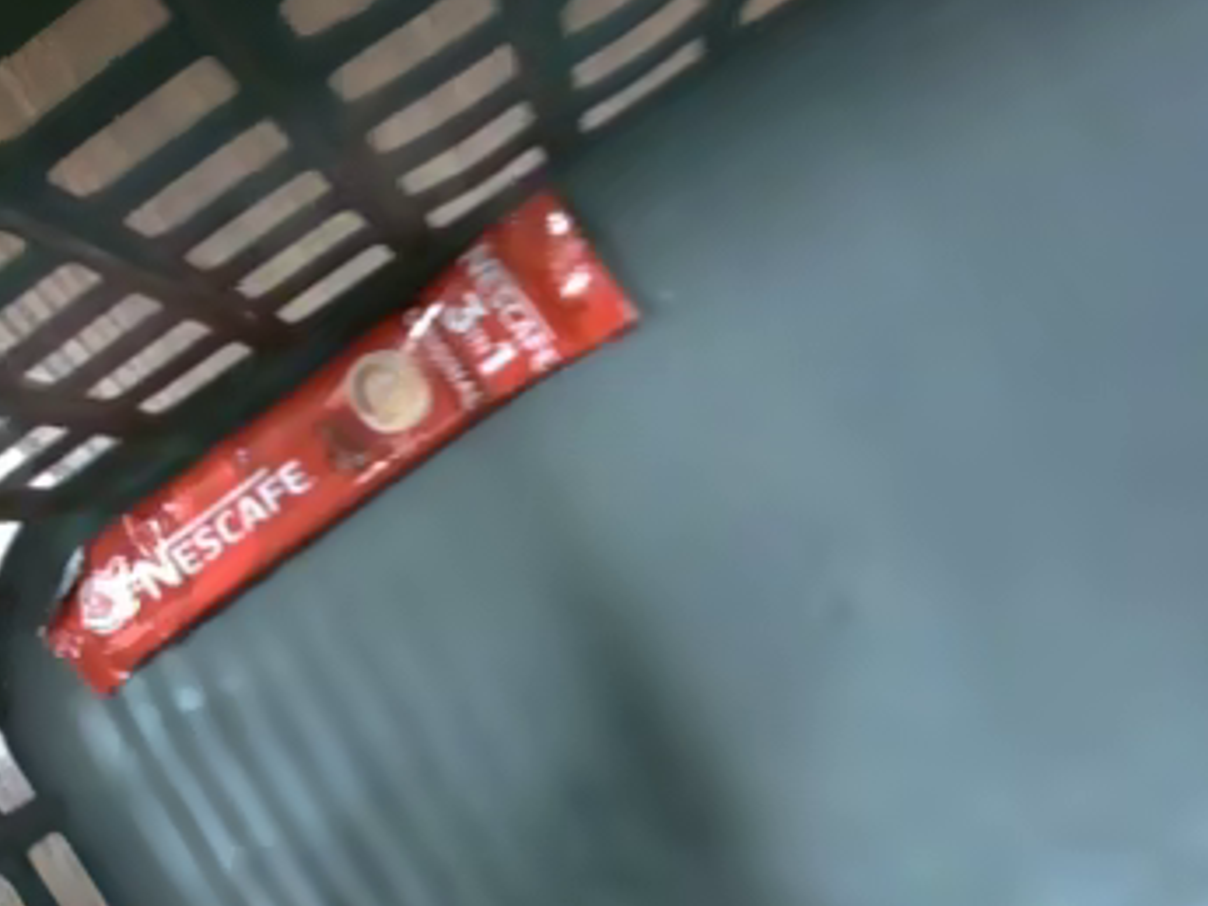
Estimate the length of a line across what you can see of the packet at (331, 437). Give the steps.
Real size ~ 15.5 cm
Opposite edges: (46, 639), (592, 253)
Size in the image = sqrt((592 - 46)**2 + (639 - 253)**2) = 669 px
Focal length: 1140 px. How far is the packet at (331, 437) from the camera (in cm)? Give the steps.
Distance = focal length * real size / size in the image = 1140 * 15.5 / 669 = 26.4 cm
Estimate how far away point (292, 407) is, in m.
0.254
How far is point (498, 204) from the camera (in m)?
0.239
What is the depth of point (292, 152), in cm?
17.6
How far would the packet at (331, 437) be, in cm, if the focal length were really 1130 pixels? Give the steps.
Distance = focal length * real size / size in the image = 1130 * 15.5 / 669 = 26.2 cm
